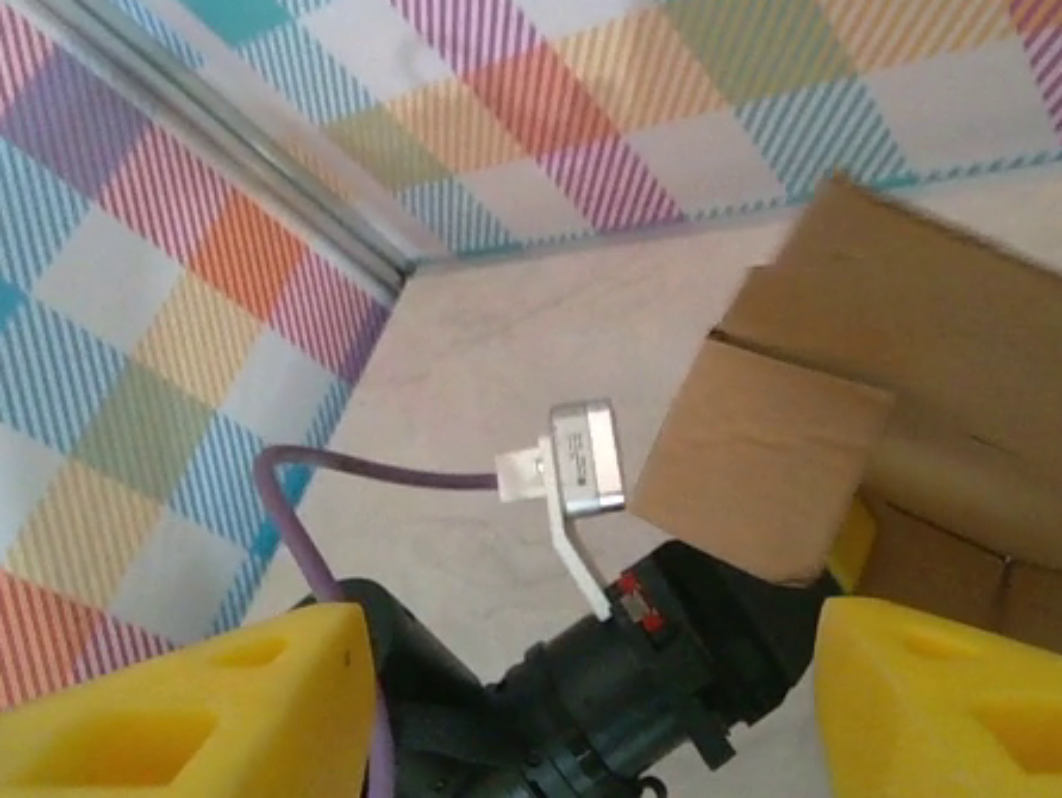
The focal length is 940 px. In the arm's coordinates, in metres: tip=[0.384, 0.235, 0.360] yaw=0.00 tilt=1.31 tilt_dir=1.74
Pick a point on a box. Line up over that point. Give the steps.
Box: pixel (858, 358)
Where the gripper would land: below the picture
Error right in the picture: about 0.023 m
Error up in the picture: about 0.064 m
Picture right, in the arm's axes = (cos(yaw), sin(yaw)) = (cos(0.00), sin(0.00)) = (1.000, 0.000)
Picture up, in the arm's axes = (-sin(yaw), cos(yaw)) = (0.000, 1.000)
Move = error right * picture right + error up * picture up = 0.023 * (1.000, 0.000) + 0.064 * (0.000, 1.000) = (0.023, 0.064) m
Goal = tip + move = (0.384, 0.235) + (0.023, 0.064) = (0.407, 0.299) m
Length of the move = sqrt(0.023^2 + 0.064^2) = 0.068 m
Lined up to begin with (within 0.02 m)? 0.068 >= 0.02, so no
